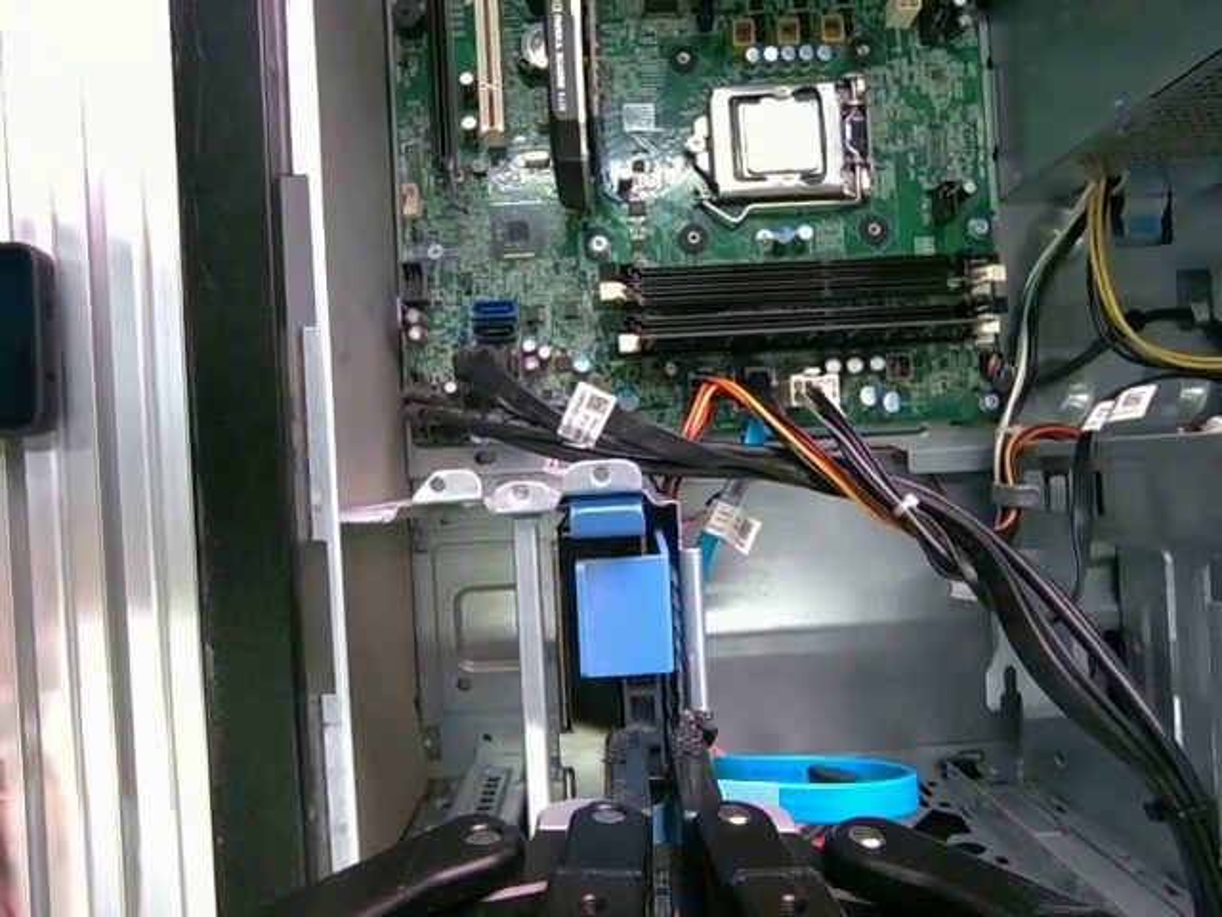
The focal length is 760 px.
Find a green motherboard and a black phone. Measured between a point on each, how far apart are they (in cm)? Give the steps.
Green motherboard: pixel (489, 234), depth ~ 30.9 cm
Black phone: pixel (27, 272), depth ~ 30.9 cm
Gap across the image ~ 19.2 cm
Depth gap = 30.9 - 30.9 = 0.0 cm
Total distance = sqrt(gap across the image**2 + depth gap**2) = sqrt(19.2**2 + 0.0**2) = 19.2 cm
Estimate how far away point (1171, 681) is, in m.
0.226
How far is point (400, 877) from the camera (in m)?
0.096
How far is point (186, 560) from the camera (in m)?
0.322
